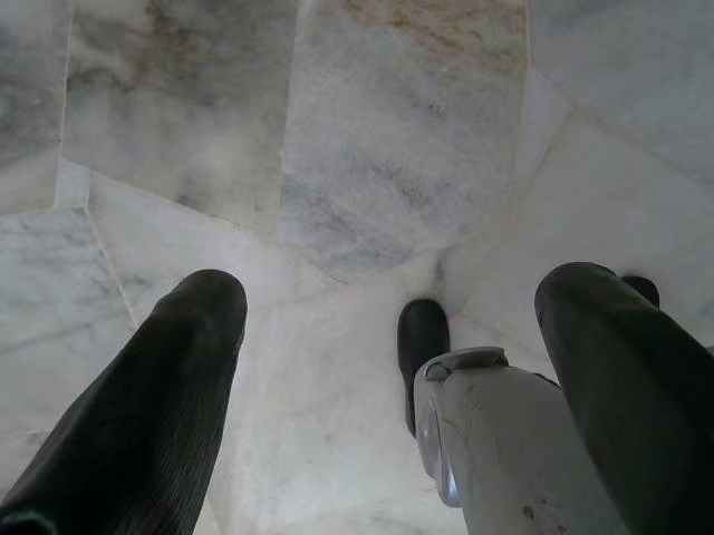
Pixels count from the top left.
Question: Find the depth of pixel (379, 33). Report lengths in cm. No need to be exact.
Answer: ~58 cm

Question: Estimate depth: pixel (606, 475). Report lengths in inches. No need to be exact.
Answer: ~3 in

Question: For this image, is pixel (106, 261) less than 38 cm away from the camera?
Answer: nope

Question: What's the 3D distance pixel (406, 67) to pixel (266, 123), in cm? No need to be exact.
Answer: ~20 cm

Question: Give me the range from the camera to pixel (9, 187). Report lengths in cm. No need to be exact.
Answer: ~62 cm

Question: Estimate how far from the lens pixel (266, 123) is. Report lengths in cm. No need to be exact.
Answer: ~59 cm

